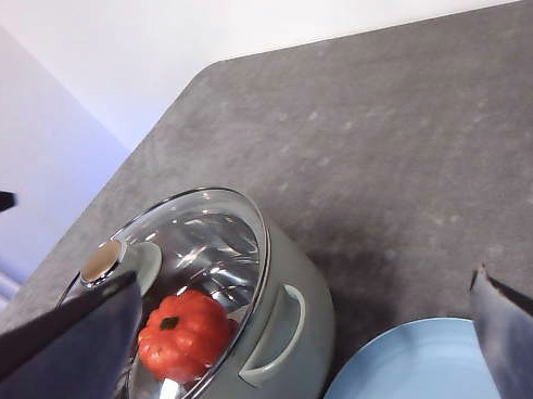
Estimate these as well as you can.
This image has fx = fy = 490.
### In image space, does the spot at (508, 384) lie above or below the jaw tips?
below

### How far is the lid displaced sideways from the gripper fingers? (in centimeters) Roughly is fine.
left by 10 cm

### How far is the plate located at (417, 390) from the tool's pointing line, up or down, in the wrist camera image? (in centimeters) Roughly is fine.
down by 22 cm

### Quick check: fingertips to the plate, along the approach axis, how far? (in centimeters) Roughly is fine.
19 cm

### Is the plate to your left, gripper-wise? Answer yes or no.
no

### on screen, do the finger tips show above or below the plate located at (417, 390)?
above

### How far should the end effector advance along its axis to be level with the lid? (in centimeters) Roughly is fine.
33 cm

